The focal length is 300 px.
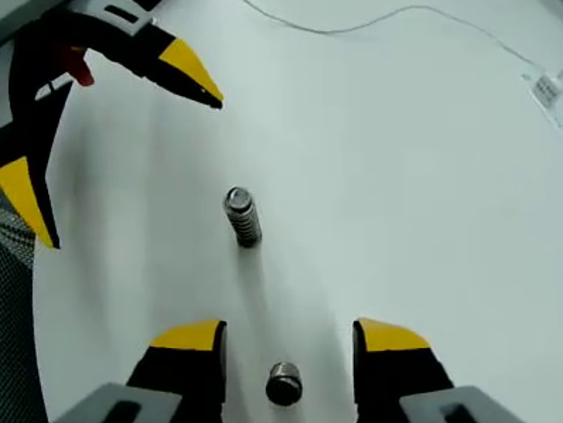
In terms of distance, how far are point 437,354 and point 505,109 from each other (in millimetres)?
271

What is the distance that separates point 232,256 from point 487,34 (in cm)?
48.3

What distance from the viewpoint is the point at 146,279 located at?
18.1 cm

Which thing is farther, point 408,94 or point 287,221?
point 408,94

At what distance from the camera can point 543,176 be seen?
0.215 metres

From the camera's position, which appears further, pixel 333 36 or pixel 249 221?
pixel 333 36

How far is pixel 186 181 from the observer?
21.2 cm

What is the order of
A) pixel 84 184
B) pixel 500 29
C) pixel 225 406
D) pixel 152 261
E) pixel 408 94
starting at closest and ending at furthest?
pixel 225 406 < pixel 152 261 < pixel 84 184 < pixel 408 94 < pixel 500 29

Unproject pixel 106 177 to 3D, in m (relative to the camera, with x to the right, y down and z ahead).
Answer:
(-0.144, -0.025, 0.214)

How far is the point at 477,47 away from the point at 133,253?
467 mm

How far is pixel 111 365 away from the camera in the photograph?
6.10 inches

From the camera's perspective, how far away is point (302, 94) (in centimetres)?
24.9

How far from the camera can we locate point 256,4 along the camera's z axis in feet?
1.066

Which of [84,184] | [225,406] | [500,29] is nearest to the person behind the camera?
[225,406]

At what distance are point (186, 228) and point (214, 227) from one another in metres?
0.020

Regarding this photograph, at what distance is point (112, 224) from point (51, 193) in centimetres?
8.3

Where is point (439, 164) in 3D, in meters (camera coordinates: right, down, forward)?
(0.129, -0.036, 0.218)

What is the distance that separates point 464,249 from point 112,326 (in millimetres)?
251

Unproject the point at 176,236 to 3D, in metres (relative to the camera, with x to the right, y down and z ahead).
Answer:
(-0.071, 0.018, 0.194)

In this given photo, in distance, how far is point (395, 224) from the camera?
7.78 inches

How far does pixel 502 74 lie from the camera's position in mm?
279

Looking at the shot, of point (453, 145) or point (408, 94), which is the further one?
point (408, 94)

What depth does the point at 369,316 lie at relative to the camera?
17.2cm
